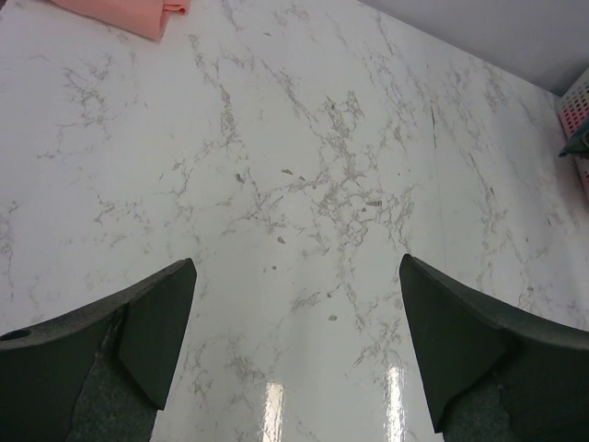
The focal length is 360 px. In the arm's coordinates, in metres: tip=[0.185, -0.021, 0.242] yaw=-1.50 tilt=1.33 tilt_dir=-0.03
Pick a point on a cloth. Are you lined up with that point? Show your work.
Cloth: pixel (144, 17)
Going straight down, the gripper lands at: (210, 335)
Offset right in the picture ~ -0.118 m
Offset up in the picture ~ 0.350 m
Picture right, in the arm's axes = (cos(yaw), sin(yaw)) = (cos(-1.50), sin(-1.50)) = (0.071, -0.997)
Picture up, in the arm's axes = (-sin(yaw), cos(yaw)) = (0.997, 0.071)
Move = offset right * picture right + offset up * picture up = -0.118 * (0.071, -0.997) + 0.350 * (0.997, 0.071) = (0.341, 0.142) m
Goal = tip + move = (0.185, -0.021) + (0.341, 0.142) = (0.526, 0.121) m
Length of the move = sqrt(0.341**2 + 0.142**2) = 0.369 m
Lined up (within 0.02 m)? 0.369 >= 0.02, so no
